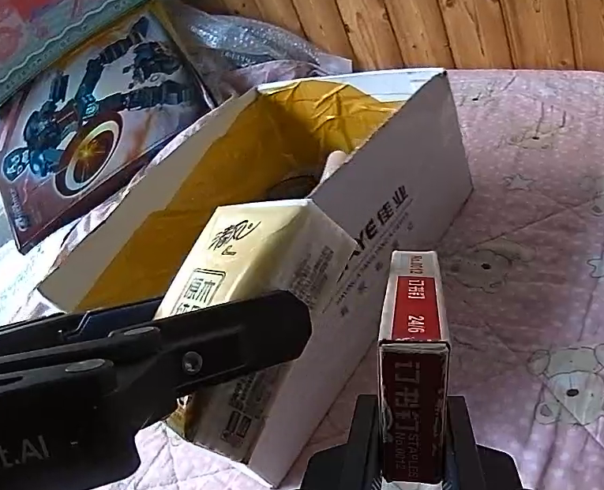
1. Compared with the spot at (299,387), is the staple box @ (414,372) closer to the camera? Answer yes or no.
Yes.
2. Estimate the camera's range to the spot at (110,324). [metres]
0.154
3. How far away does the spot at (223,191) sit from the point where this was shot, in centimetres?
49.4
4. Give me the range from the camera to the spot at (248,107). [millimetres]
495
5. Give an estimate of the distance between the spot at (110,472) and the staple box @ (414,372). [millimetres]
60
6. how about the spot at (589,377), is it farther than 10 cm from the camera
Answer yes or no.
Yes.
